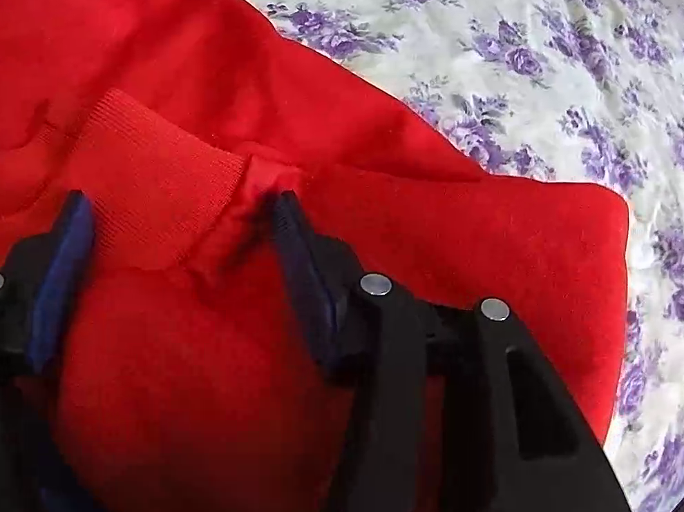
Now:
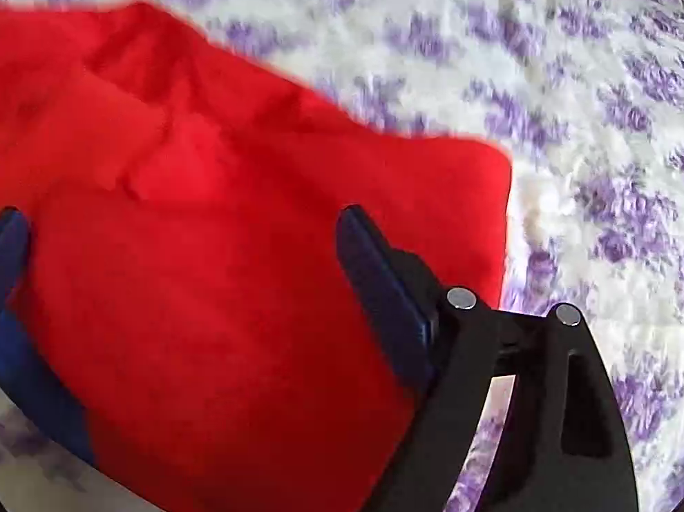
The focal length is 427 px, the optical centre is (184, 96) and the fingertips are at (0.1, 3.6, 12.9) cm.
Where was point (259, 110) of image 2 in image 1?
[352, 140]
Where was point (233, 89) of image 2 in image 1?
[317, 107]
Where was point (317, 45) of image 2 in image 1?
[404, 46]
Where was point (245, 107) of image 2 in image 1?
[334, 135]
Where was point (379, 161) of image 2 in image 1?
[507, 216]
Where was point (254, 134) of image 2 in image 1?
[350, 176]
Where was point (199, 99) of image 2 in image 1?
[275, 121]
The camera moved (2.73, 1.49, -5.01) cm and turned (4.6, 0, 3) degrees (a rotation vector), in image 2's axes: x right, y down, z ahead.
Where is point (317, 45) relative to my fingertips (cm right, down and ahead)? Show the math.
Same point in image 1: (404, 46)
Lens distortion: too large to triangulate
Depth by eye ≈ 23.2 cm
Right of the camera ≈ 7.5 cm
Down from the camera ≈ -2.8 cm
From the fingertips = (right, down, depth) − fingertips = (7.5, -2.8, 23.2) − (0.1, 3.6, 12.9) = (7.4, -6.4, 10.3) cm
Would closing now pinch that exact spot? no
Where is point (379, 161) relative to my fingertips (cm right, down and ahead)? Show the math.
Same point in image 1: (507, 216)
Lens distortion: too large to triangulate
Depth by eye ≈ 13.1 cm
Right of the camera ≈ 6.5 cm
Down from the camera ≈ 2.2 cm
From the fingertips = (right, down, depth) − fingertips = (6.5, 2.2, 13.1) − (0.1, 3.6, 12.9) = (6.4, -1.4, 0.2) cm
Would closing now pinch that exact spot? no
